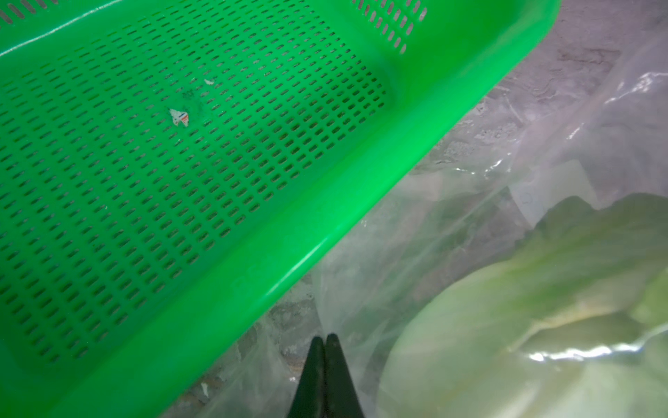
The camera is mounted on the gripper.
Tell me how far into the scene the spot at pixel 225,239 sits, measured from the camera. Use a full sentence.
The spot at pixel 225,239 appears at a camera distance of 5.8 inches.
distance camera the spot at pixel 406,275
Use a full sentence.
The camera depth at the spot at pixel 406,275 is 6.4 inches.
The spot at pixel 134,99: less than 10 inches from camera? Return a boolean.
True
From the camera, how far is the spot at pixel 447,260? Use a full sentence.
The spot at pixel 447,260 is at a depth of 6.6 inches.
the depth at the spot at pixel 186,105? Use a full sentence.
The camera sees the spot at pixel 186,105 at a depth of 6.5 inches.
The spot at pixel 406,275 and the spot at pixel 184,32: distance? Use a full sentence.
The direct distance between the spot at pixel 406,275 and the spot at pixel 184,32 works out to 9.3 inches.
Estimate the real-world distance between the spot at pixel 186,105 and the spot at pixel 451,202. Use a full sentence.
The spot at pixel 451,202 lies at a distance from the spot at pixel 186,105 of about 8.1 inches.
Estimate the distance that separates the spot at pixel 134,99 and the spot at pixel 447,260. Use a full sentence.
The spot at pixel 134,99 and the spot at pixel 447,260 sit about 9.6 inches from each other.
